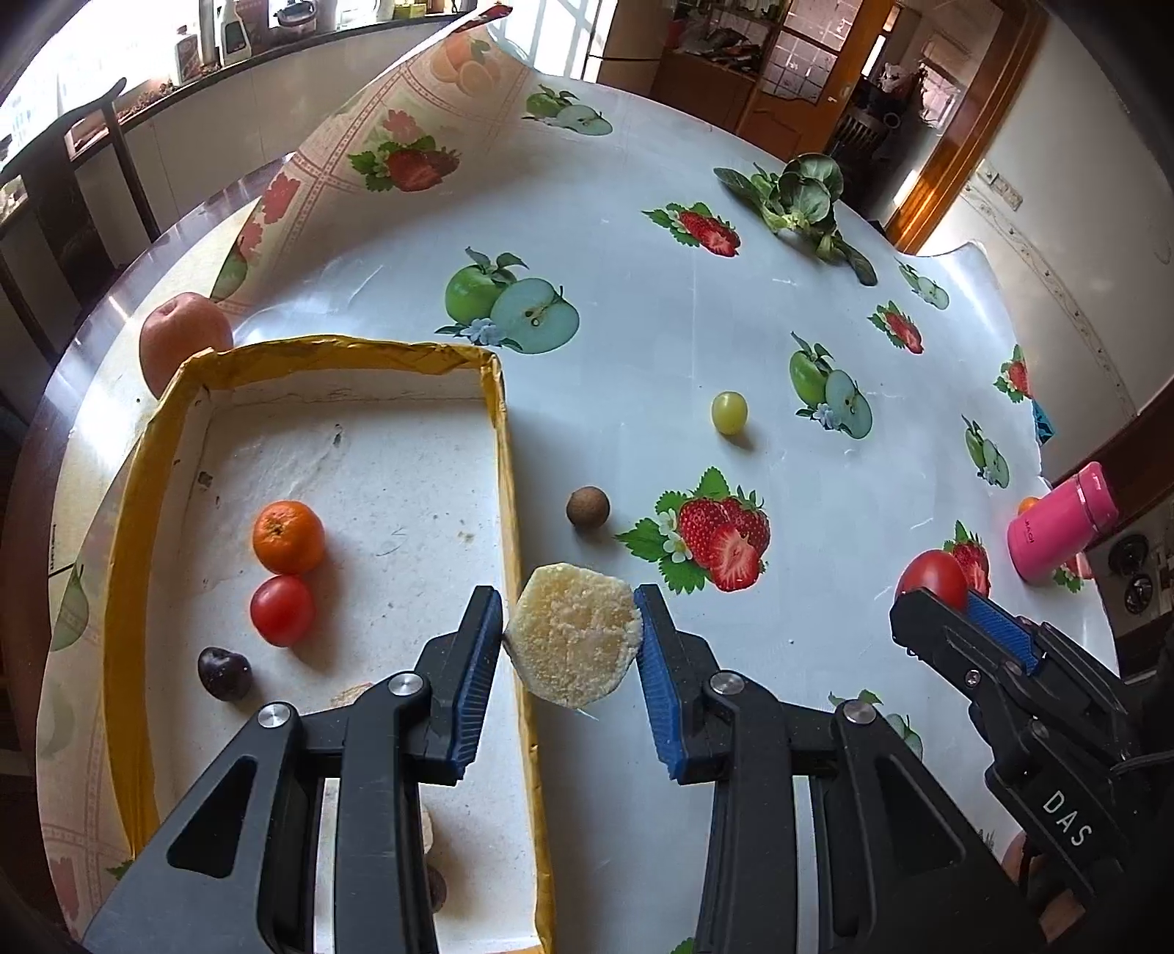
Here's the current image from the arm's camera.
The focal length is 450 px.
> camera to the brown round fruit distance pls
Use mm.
214 millimeters
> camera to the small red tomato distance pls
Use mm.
157 millimeters
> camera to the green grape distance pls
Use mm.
263 millimeters
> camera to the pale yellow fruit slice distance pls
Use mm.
99 millimeters
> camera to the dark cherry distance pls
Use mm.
140 millimeters
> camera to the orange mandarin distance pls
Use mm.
169 millimeters
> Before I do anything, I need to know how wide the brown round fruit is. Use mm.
21 millimeters
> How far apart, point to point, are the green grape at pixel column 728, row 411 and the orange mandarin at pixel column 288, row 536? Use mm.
249 millimeters
